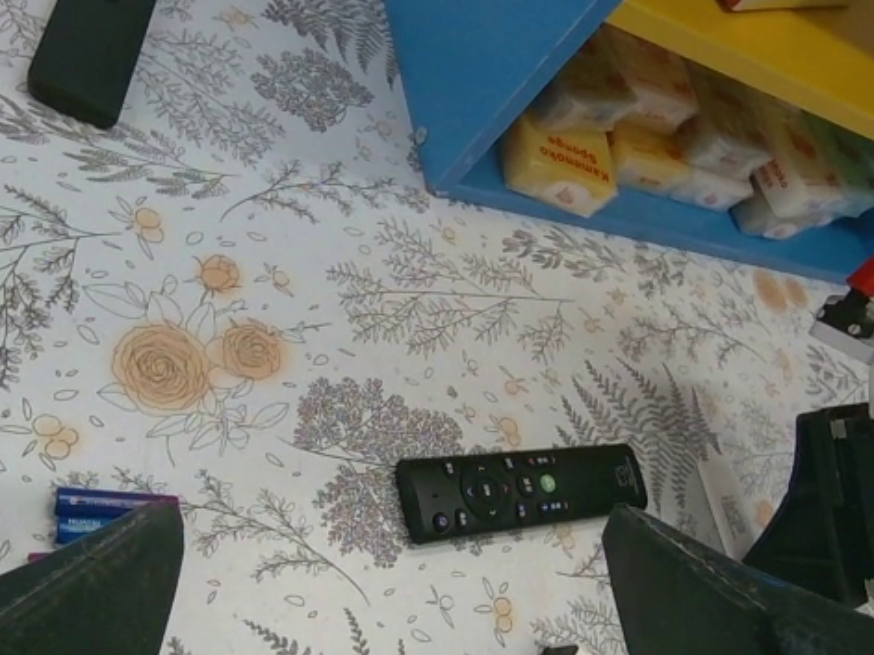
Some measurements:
The true width of the black remote at pixel column 487, row 492 is 4 centimetres.
